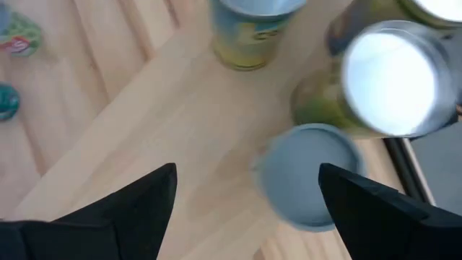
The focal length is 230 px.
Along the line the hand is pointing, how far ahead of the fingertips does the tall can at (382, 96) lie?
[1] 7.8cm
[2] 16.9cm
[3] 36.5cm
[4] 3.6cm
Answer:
4
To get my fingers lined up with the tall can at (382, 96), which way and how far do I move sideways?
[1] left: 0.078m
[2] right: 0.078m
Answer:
2
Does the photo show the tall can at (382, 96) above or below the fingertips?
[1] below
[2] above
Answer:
2
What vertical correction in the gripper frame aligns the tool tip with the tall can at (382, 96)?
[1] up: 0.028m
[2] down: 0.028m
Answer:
1
